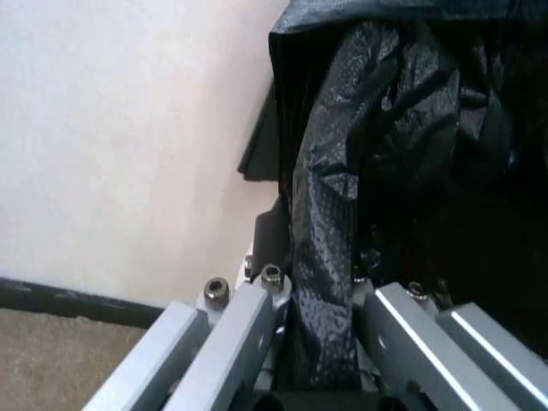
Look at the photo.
Query: Is it the case that the point at (168, 240) is closer to the camera than the crinkly bag located at (411, 128)? Return a boolean.
Result: false
Query: Which has the lower depth value, the point at (128, 108) or the point at (186, 223)?
Result: point at (128, 108)
Query: Distance of the point at (222, 97) from the lens? (Unit: metres)
Result: 0.326
Query: How far does the point at (87, 137) lie from the point of view of this shot? (Unit: metres)
Result: 0.329
Query: As seen in the photo, which lies farther from the camera: the point at (138, 298) or the point at (45, 74)?
Result: point at (138, 298)
